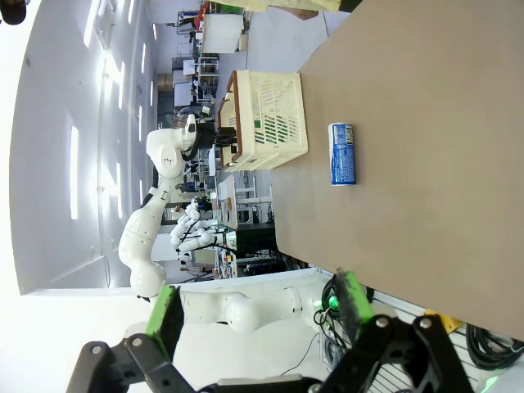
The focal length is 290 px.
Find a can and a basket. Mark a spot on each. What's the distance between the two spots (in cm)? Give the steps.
Can: at (341, 131), depth ≈ 59.0 cm
Basket: at (260, 106), depth ≈ 79.3 cm
Gap in the image plane ≈ 20.7 cm
Depth gap = 79.3 - 59.0 = 20.3 cm
Straight-line distance = √(gap in the image plane² + depth gap²) = √(20.7² + 20.3²) = 29.0 cm
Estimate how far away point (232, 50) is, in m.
4.665
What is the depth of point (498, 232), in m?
0.289
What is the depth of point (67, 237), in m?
2.665
